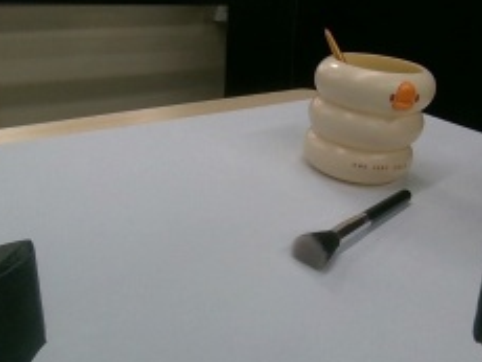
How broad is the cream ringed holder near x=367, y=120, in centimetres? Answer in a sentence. In reality, the cream ringed holder near x=367, y=120 is 9.5 cm wide.
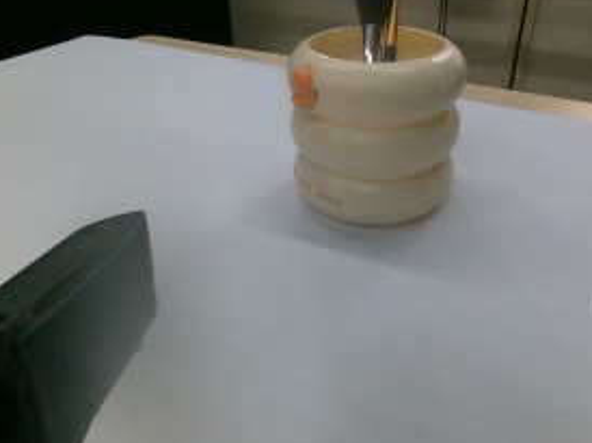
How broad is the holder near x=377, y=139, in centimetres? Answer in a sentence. In reality, the holder near x=377, y=139 is 9.5 cm wide.
